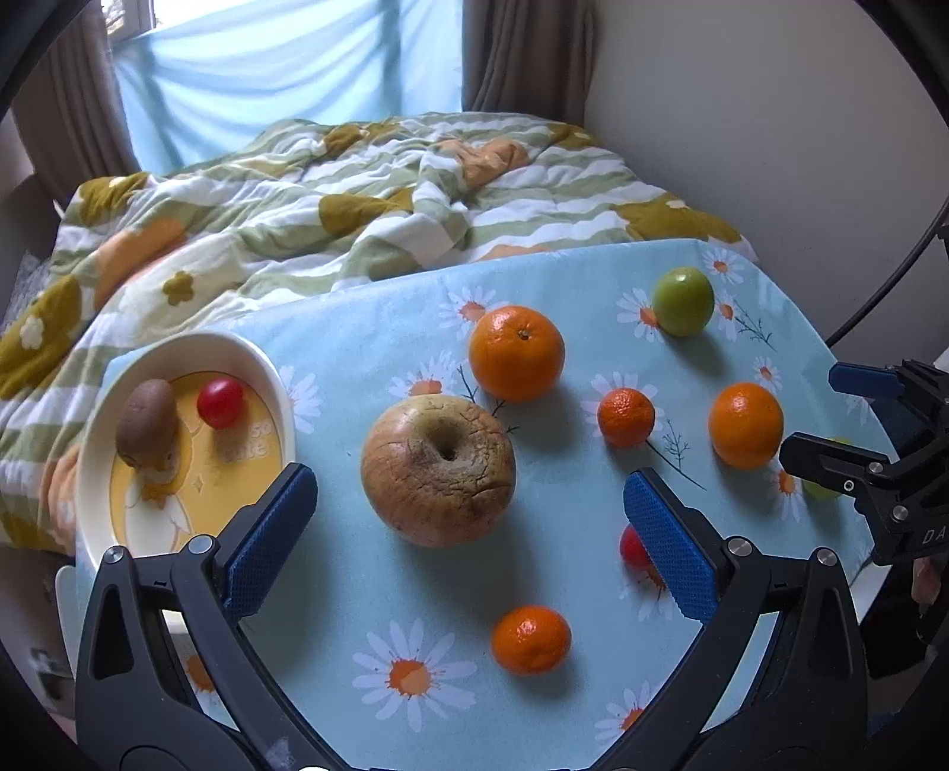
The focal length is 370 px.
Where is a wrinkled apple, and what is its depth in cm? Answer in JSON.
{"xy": [437, 470], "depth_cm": 14.1}
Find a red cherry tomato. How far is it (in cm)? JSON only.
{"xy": [220, 402], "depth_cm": 18.6}
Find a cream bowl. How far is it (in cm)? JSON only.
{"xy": [273, 381], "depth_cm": 18.7}
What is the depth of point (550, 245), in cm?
54.9
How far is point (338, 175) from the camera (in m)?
0.76
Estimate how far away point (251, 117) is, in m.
0.93
